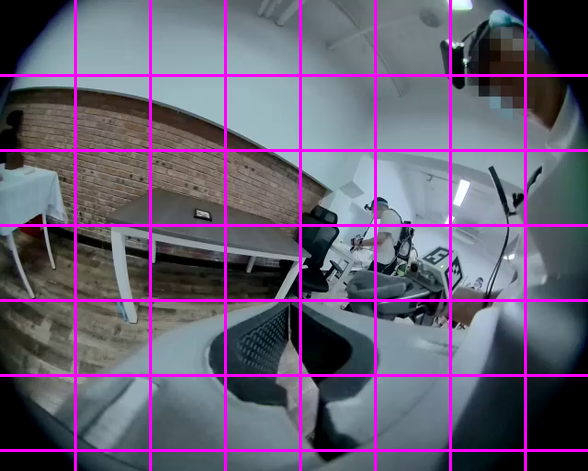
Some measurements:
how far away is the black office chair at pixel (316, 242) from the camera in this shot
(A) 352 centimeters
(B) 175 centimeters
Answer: (B)
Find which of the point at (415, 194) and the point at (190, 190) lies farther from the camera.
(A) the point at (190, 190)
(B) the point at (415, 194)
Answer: (B)
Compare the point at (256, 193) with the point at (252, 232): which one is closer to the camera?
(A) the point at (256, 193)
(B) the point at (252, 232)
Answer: (B)
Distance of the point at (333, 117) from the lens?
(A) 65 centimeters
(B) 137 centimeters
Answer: (B)
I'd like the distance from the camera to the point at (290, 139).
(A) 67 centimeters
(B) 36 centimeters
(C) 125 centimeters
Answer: (C)
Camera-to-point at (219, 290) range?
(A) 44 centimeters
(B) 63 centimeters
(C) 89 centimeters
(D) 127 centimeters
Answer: (D)
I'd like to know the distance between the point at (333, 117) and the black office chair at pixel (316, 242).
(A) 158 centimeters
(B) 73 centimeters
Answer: (A)
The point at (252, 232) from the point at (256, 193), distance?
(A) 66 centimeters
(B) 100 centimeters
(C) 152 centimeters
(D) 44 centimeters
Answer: (A)
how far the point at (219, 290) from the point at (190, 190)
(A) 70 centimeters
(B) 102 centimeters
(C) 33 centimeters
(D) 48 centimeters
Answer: (B)
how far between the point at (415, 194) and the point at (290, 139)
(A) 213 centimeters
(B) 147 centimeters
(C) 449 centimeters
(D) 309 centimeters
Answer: (C)
